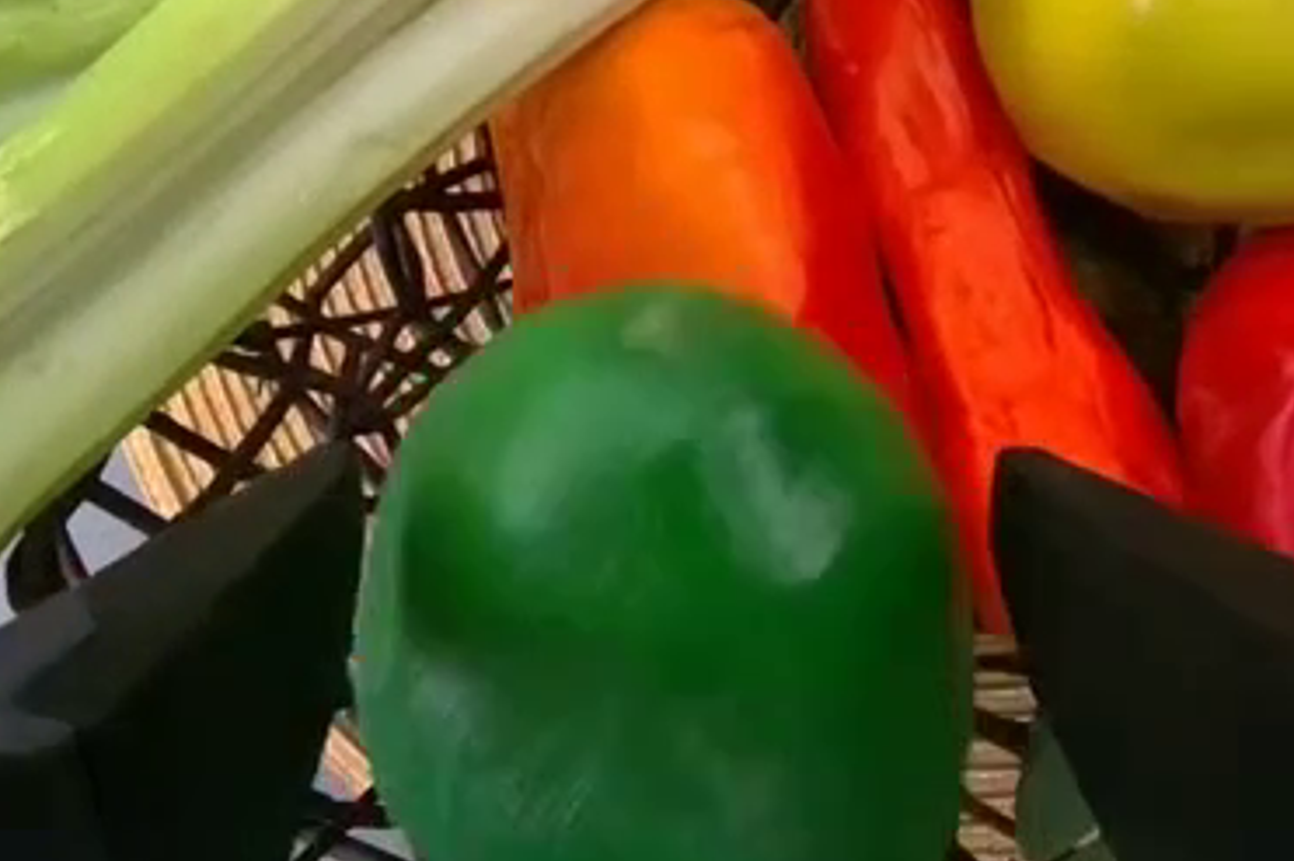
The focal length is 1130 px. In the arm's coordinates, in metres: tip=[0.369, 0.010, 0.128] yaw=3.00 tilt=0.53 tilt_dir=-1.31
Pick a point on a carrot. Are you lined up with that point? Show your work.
Carrot: pixel (671, 148)
Spot straight below the gripper: (683, 493)
Error right in the image ~ -0.008 m
Error up in the image ~ 0.047 m
Image right, in the arm's axes = (cos(yaw), sin(yaw)) = (cos(3.00), sin(3.00)) = (-0.990, 0.141)
Image up, in the arm's axes = (-sin(yaw), cos(yaw)) = (-0.141, -0.990)
Move = error right * image right + error up * image up = -0.008 * (-0.990, 0.141) + 0.047 * (-0.141, -0.990) = (0.001, -0.048) m
Goal = tip + move = (0.369, 0.010) + (0.001, -0.048) = (0.370, -0.038) m
Distance to move = sqrt(0.001**2 + (-0.048)**2) = 0.048 m
Lined up (within 0.02 m)? 0.048 >= 0.02, so no
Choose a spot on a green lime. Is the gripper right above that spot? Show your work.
Green lime: pixel (653, 601)
Spot straight below the gripper: (683, 493)
Error right in the image ~ -0.002 m
Error up in the image ~ -0.009 m
Image right, in the arm's axes = (cos(yaw), sin(yaw)) = (cos(3.00), sin(3.00)) = (-0.990, 0.141)
Image up, in the arm's axes = (-sin(yaw), cos(yaw)) = (-0.141, -0.990)
Move = error right * image right + error up * image up = -0.002 * (-0.990, 0.141) + (-0.009) * (-0.141, -0.990) = (0.003, 0.009) m
Goal = tip + move = (0.369, 0.010) + (0.003, 0.009) = (0.372, 0.019) m
Distance to move = sqrt(0.003**2 + 0.009**2) = 0.009 m
Lined up (within 0.02 m)? 0.009 < 0.02, so yes
